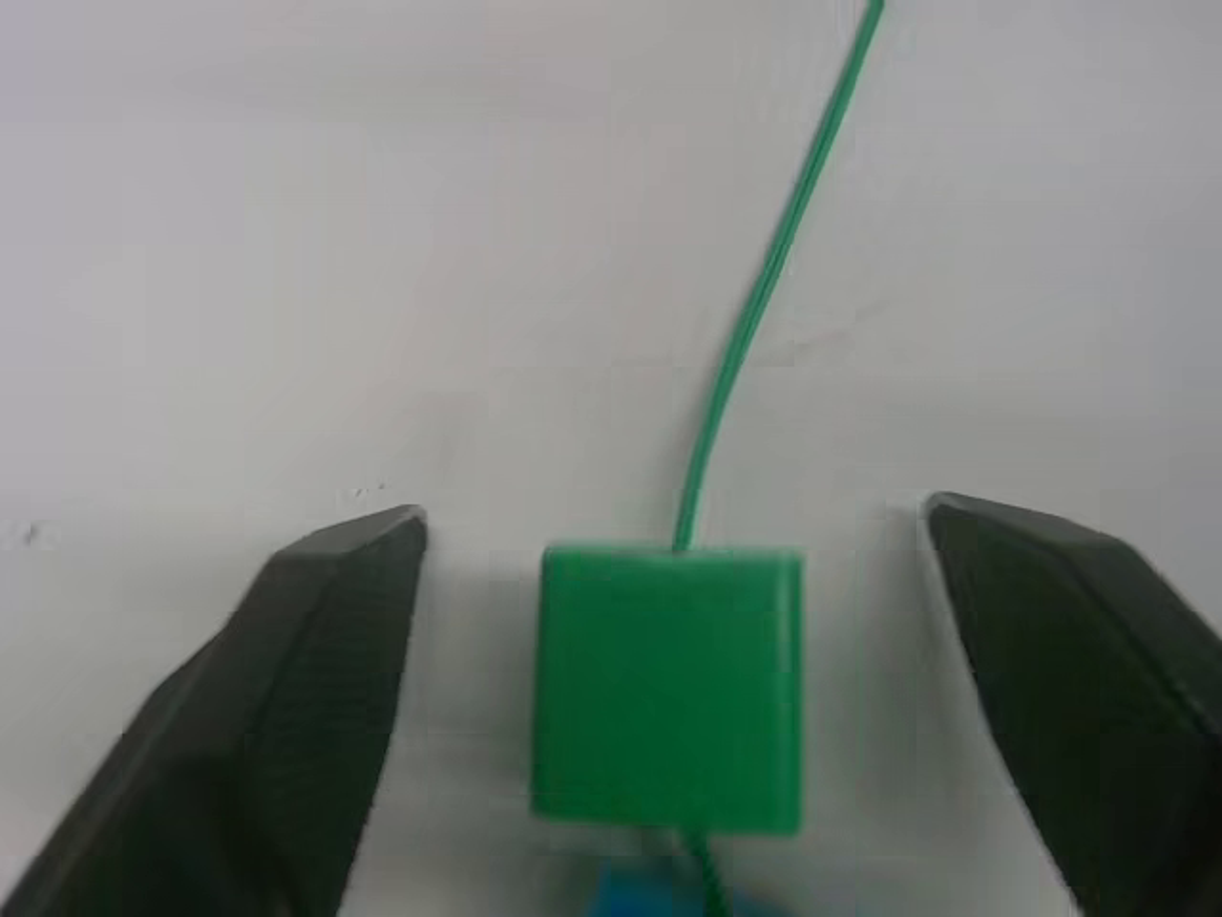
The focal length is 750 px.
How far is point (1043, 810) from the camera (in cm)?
7.5
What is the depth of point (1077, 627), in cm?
6.8
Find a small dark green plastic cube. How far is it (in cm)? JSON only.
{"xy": [669, 684], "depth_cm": 7.6}
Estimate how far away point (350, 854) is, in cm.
7.3
